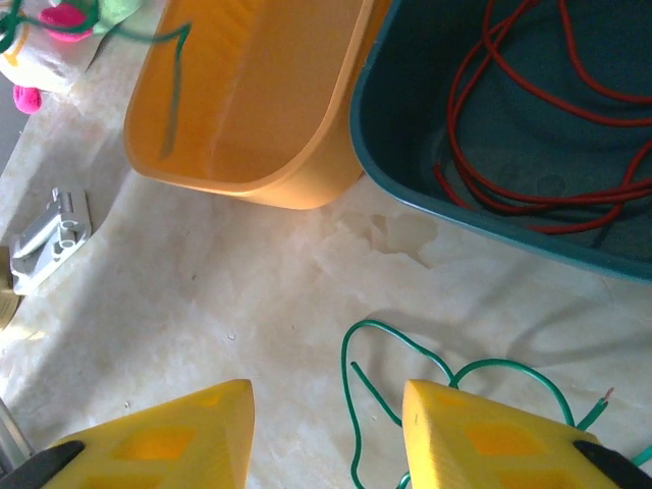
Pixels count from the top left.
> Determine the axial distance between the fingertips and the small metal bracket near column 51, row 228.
262 mm
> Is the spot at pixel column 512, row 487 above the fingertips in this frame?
no
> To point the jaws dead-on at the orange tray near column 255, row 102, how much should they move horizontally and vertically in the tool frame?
left: 52 mm, then up: 41 mm
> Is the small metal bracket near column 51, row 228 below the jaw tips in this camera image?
no
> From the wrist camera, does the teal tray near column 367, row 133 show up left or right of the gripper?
right
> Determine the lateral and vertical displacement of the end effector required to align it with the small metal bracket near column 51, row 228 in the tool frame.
left: 247 mm, then down: 67 mm
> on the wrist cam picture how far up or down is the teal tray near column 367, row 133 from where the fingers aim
up: 42 mm
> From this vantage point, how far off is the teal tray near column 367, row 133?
171 mm
